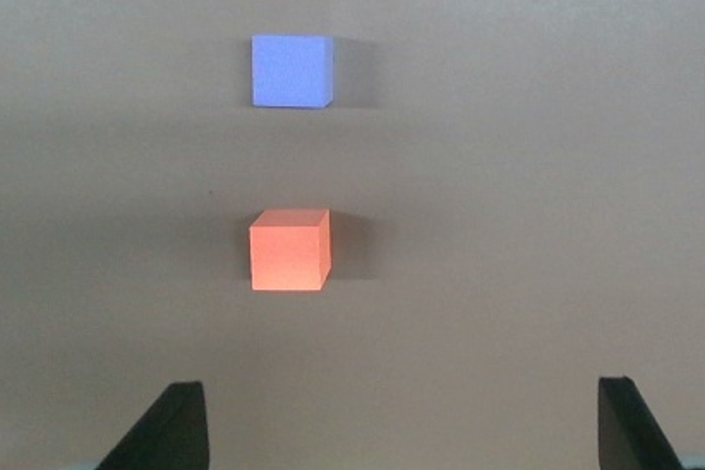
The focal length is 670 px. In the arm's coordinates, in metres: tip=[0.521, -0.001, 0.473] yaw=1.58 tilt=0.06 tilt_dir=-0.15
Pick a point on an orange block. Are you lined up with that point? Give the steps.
Orange block: pixel (292, 239)
Going straight down, the gripper lands at: (435, 125)
Offset right in the picture ≈ -0.128 m
Offset up in the picture ≈ -0.093 m
Picture right, in the arm's axes = (cos(yaw), sin(yaw)) = (cos(1.58), sin(1.58)) = (-0.009, 1.000)
Picture up, in the arm's axes = (-sin(yaw), cos(yaw)) = (-1.000, -0.009)
Move = offset right * picture right + offset up * picture up = -0.128 * (-0.009, 1.000) + (-0.093) * (-1.000, -0.009) = (0.094, -0.127) m
New position = tip + move = (0.521, -0.001) + (0.094, -0.127) = (0.615, -0.128) m
Distance to move = sqrt(0.094^2 + (-0.127)^2) = 0.158 m
Lined up (within 0.02 m)? 0.158 >= 0.02, so no
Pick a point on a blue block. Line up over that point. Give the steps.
Blue block: pixel (292, 67)
Going straight down, the gripper lands at: (435, 125)
Offset right in the picture ≈ -0.118 m
Offset up in the picture ≈ 0.060 m
Picture right, in the arm's axes = (cos(yaw), sin(yaw)) = (cos(1.58), sin(1.58)) = (-0.009, 1.000)
Picture up, in the arm's axes = (-sin(yaw), cos(yaw)) = (-1.000, -0.009)
Move = offset right * picture right + offset up * picture up = -0.118 * (-0.009, 1.000) + 0.060 * (-1.000, -0.009) = (-0.059, -0.119) m
New position = tip + move = (0.521, -0.001) + (-0.059, -0.119) = (0.462, -0.120) m
Distance to move = sqrt((-0.059)^2 + (-0.119)^2) = 0.133 m
Lined up already (within 0.02 m)? 0.133 >= 0.02, so no
